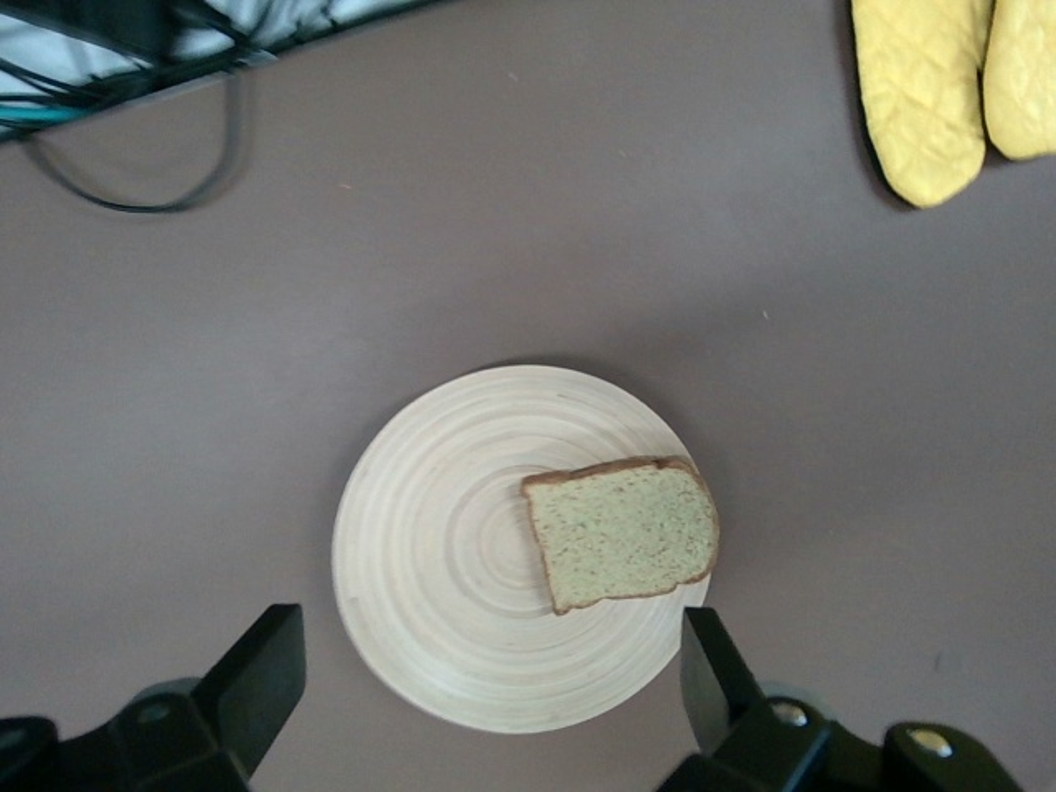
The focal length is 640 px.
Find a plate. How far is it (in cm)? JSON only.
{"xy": [449, 617], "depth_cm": 53.4}
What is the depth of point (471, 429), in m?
0.506
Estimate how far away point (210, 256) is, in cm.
48.7
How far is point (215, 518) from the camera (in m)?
0.514
